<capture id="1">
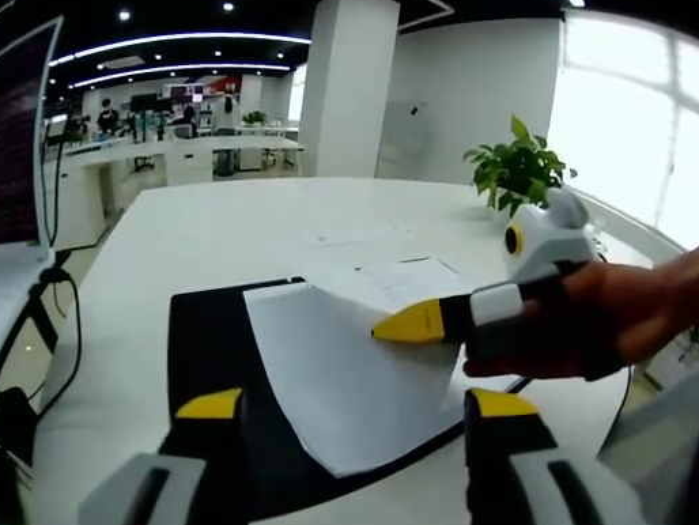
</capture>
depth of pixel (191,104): 378 centimeters
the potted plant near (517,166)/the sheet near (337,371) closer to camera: the sheet
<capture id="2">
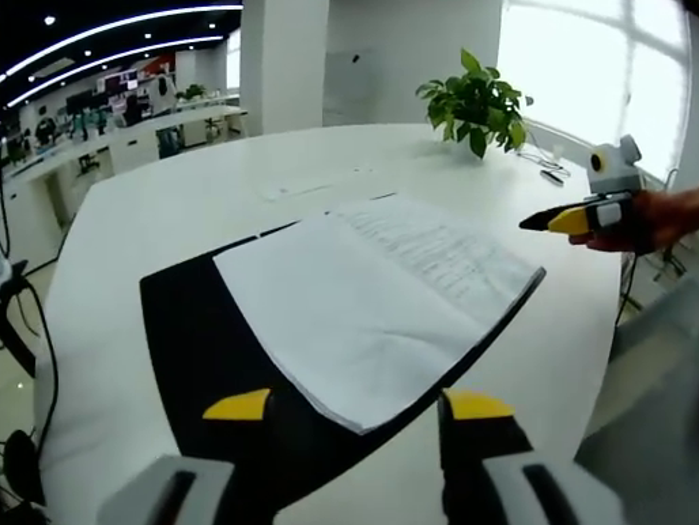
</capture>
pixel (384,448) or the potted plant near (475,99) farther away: the potted plant near (475,99)
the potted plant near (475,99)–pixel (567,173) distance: 68 centimeters
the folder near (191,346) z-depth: 24 centimeters
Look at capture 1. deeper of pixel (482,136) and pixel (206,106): pixel (206,106)
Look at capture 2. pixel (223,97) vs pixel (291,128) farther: pixel (223,97)
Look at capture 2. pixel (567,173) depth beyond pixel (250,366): 79 centimeters
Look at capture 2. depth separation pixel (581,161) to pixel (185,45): 299 centimeters
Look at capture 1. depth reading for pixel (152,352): 27 centimeters
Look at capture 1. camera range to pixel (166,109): 379 centimeters
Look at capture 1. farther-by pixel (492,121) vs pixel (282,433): 211 centimeters
